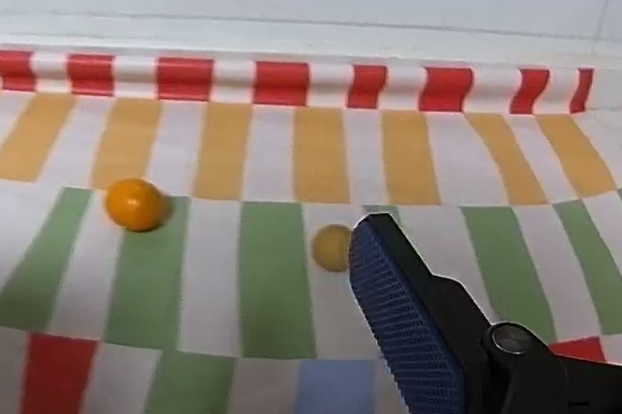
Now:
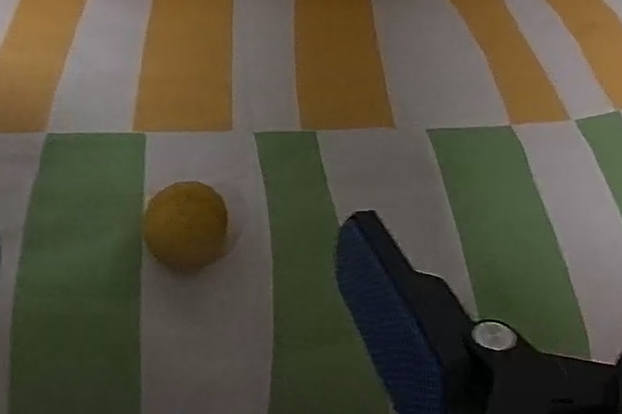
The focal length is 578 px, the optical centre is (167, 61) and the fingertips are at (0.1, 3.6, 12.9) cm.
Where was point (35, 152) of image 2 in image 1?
[236, 210]
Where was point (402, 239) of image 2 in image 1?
[421, 248]
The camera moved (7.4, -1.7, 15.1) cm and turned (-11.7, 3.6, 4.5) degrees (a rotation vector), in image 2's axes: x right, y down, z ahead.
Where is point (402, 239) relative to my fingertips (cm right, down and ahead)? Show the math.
Same point in image 1: (421, 248)
Lens distortion: too large to triangulate
Depth by eye ≈ 17.2 cm
Right of the camera ≈ 7.7 cm
Down from the camera ≈ 5.9 cm
Offset = (right, down, depth) − fingertips = (7.7, 5.9, 17.2) − (0.1, 3.6, 12.9) = (7.6, 2.3, 4.3) cm
Between the fingers? no
